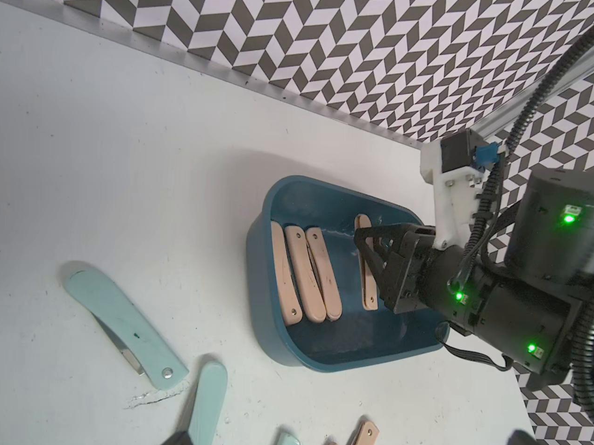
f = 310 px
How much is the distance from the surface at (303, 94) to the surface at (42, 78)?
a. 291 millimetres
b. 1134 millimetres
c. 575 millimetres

a.

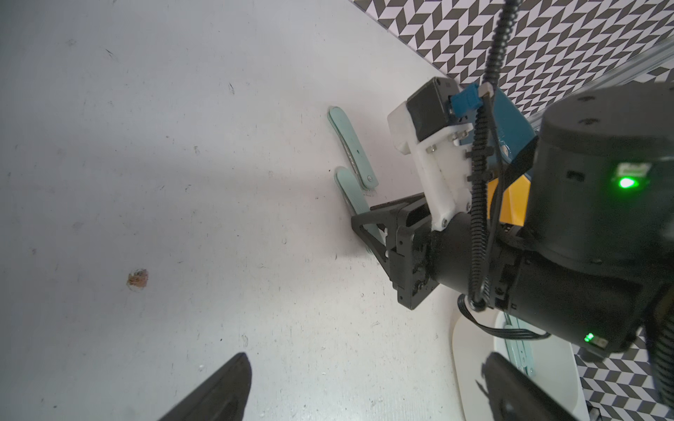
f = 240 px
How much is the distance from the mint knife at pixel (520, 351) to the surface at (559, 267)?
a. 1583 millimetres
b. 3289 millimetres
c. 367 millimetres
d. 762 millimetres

c.

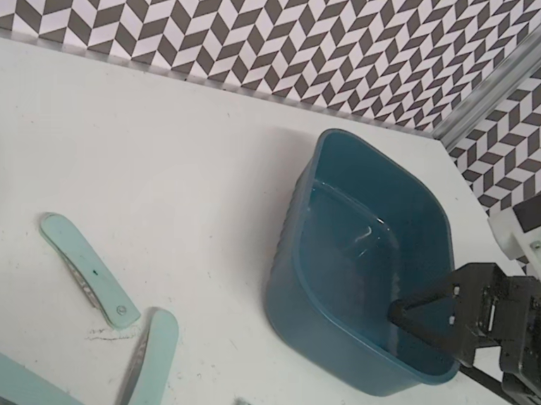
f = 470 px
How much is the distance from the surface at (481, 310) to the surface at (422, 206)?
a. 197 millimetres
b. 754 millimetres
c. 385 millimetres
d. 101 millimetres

a.

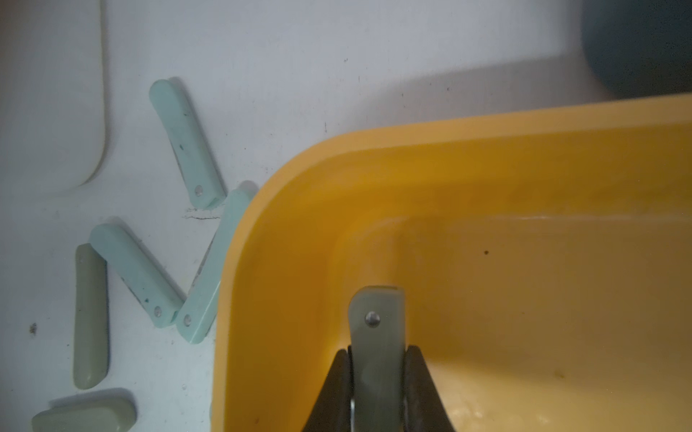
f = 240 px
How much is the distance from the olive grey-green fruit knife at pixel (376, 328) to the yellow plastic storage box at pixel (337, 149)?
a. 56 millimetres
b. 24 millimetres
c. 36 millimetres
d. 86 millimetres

a.

